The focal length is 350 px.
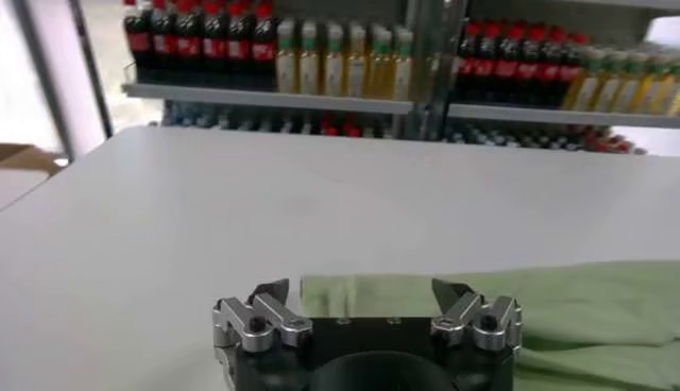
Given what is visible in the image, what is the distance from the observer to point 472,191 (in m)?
0.49

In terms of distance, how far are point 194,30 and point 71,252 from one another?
0.88 metres

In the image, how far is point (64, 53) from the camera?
62.10 inches

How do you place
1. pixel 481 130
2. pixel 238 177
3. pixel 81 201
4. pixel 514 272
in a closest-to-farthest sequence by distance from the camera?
pixel 514 272 → pixel 81 201 → pixel 238 177 → pixel 481 130

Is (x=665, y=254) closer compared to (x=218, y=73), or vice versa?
(x=665, y=254)

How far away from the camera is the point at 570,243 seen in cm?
40.6

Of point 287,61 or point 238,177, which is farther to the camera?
point 287,61

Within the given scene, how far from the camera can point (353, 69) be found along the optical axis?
1.07 meters

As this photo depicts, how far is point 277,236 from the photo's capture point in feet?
1.23

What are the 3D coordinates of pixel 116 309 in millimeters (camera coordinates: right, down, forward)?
(-179, 87, 278)

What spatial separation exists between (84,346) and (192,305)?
0.247 feet

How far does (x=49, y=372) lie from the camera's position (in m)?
0.23

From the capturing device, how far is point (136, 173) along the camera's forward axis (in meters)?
0.46

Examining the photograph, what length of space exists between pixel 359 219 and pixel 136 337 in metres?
0.25

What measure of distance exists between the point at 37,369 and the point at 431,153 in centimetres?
54.3

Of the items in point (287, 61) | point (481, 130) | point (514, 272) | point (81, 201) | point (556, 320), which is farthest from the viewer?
point (481, 130)

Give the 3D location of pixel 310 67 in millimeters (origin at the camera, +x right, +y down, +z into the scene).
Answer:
(-90, -406, 1063)

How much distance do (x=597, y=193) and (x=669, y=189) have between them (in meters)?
0.14

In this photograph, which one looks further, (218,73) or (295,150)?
(218,73)

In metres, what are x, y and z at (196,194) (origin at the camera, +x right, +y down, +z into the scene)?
(-0.177, -0.008, 0.430)

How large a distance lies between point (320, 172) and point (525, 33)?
3.243 ft

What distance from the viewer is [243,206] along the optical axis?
16.41 inches

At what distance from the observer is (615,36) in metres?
1.39
